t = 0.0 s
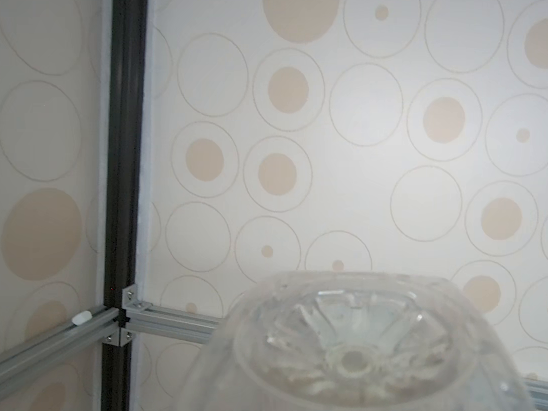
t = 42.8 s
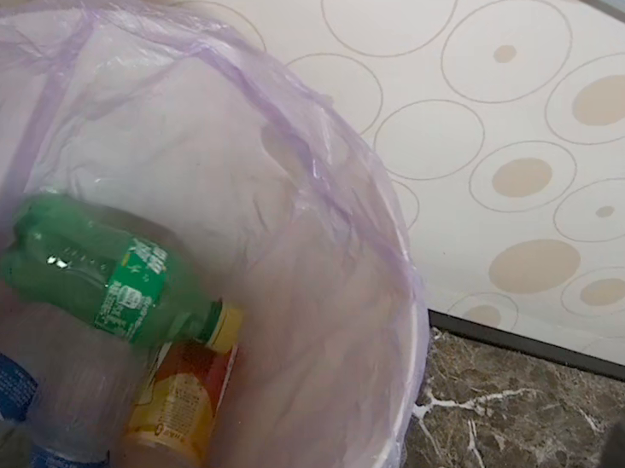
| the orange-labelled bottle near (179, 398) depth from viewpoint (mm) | 412 |
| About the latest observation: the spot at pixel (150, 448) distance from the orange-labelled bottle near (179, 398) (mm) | 33 |
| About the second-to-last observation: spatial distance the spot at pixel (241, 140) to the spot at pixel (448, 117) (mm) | 295 |
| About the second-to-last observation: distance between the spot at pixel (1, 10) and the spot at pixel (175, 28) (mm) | 184 |
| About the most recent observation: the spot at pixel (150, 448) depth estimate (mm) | 398 |
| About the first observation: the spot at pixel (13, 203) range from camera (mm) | 433 |
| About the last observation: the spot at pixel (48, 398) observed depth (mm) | 436 |
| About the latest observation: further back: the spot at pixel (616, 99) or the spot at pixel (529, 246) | spot at pixel (529, 246) |
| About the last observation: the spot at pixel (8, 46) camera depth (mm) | 282 |
